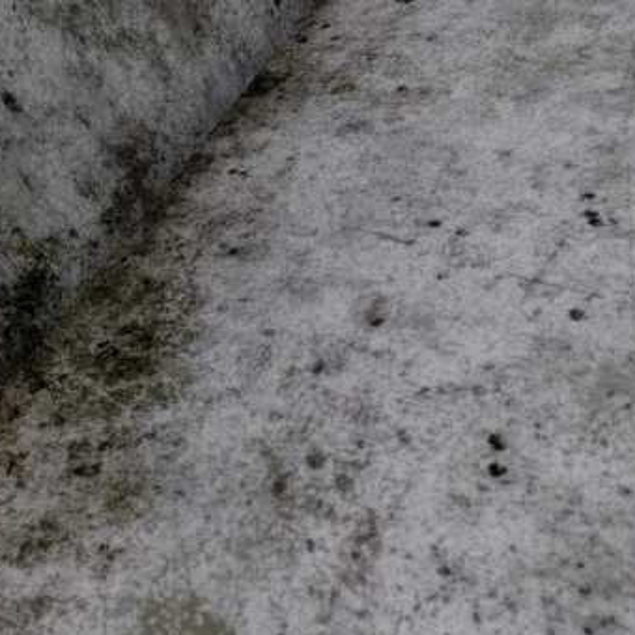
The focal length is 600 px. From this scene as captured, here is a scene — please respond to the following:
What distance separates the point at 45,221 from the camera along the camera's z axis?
45.9 inches

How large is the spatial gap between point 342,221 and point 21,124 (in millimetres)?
545

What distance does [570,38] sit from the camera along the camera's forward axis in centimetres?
125

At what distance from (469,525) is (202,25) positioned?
1209 mm

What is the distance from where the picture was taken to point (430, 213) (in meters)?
1.05

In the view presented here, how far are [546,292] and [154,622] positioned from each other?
2.27 ft

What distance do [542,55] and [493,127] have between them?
0.23 meters

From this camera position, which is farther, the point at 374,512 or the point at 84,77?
the point at 84,77

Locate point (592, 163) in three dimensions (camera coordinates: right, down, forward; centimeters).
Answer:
(46, -25, 100)

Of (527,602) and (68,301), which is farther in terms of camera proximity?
(68,301)

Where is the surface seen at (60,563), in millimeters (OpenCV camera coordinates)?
(-352, 345, 830)

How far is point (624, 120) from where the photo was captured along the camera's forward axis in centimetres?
104

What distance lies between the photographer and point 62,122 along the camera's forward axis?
1.18 meters

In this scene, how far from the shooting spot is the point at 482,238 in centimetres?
97

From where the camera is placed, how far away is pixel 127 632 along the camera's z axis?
72cm

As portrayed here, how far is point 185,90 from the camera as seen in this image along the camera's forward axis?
1.40 meters

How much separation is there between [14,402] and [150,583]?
484 mm

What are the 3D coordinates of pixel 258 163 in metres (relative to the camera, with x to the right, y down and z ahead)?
(-0.11, -0.30, 1.33)

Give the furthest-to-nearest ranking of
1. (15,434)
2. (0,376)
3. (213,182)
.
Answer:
(213,182), (0,376), (15,434)

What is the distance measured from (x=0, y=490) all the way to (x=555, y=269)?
912 millimetres

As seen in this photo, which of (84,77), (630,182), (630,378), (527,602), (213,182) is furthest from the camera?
(213,182)

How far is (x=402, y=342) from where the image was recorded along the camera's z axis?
34.7 inches

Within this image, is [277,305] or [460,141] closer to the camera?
[277,305]
